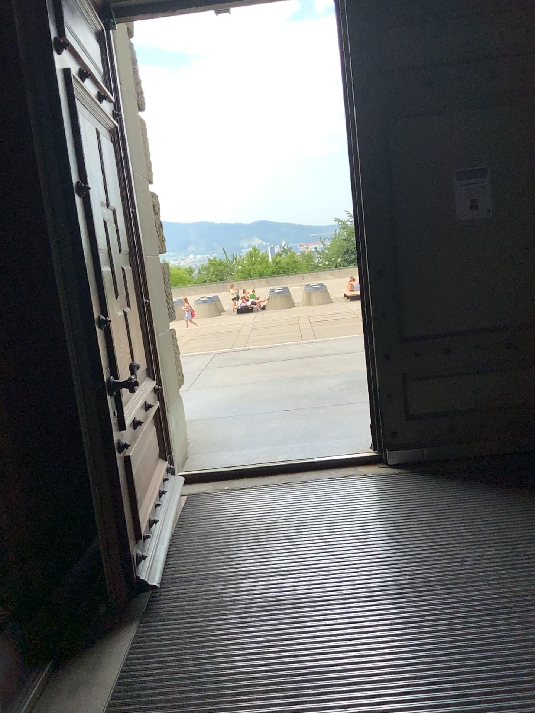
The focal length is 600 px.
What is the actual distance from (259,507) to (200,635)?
3.76 ft

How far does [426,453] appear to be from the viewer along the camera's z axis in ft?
12.4

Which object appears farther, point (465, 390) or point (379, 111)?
point (465, 390)

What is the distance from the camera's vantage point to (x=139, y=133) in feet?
13.1

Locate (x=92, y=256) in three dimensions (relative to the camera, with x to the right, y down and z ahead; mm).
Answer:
(-716, -398, 2414)

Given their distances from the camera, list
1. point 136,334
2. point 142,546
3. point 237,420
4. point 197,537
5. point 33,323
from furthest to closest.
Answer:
1. point 237,420
2. point 136,334
3. point 197,537
4. point 33,323
5. point 142,546

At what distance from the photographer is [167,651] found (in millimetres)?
2211

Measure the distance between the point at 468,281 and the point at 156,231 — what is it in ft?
6.85

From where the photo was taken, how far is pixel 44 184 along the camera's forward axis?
2.19 metres

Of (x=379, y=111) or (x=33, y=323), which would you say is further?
(x=379, y=111)

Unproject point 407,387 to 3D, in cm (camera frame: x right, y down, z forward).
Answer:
(87, 21, 374)

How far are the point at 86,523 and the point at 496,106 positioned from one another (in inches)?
129

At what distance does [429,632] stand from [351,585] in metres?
0.42

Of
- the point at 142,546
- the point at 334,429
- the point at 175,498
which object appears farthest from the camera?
the point at 334,429

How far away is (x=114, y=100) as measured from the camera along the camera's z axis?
325 cm

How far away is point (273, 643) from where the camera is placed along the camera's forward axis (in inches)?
86.5

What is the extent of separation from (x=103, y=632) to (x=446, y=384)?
2419 mm

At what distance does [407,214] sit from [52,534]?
2.63 meters

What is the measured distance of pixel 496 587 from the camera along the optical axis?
7.77 feet

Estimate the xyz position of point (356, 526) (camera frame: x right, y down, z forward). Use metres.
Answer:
(0.45, 0.87, 3.02)

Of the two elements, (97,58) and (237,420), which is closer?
(97,58)

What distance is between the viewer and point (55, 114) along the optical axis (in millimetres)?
2188

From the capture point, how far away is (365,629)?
2213 mm
